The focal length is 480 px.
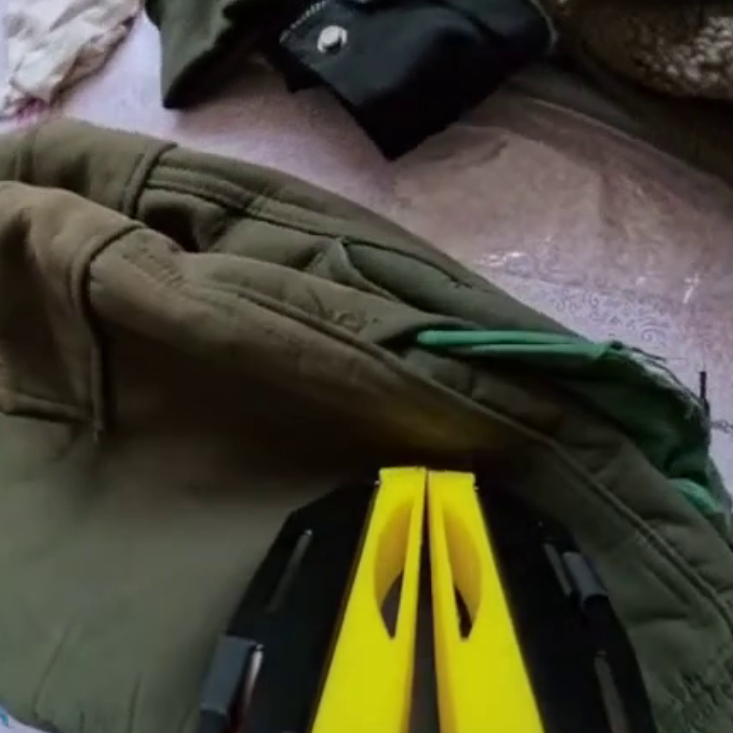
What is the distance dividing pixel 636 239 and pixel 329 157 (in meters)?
0.18

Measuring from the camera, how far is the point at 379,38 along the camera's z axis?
0.669ft

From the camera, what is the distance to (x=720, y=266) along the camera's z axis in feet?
0.77

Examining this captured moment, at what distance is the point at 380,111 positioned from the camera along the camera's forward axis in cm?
20.8

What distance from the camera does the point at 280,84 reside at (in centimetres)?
28.2

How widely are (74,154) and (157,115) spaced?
3.65 inches

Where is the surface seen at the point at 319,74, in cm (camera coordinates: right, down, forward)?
(-2.4, -13.9, 20.9)

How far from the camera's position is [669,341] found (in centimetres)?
24.1

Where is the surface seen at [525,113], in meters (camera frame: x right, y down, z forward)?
(0.085, -0.147, 0.248)

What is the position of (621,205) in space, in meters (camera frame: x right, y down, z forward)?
(0.141, -0.098, 0.246)

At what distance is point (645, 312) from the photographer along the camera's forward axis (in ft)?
0.80

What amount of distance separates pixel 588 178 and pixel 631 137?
3.4cm

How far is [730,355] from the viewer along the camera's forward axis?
9.21 inches

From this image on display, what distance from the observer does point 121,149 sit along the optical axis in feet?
0.74

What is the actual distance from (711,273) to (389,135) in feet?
0.64

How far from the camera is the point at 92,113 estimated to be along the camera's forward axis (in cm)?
31.0

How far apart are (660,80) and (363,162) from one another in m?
0.16

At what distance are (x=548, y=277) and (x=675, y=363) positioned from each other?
90 mm
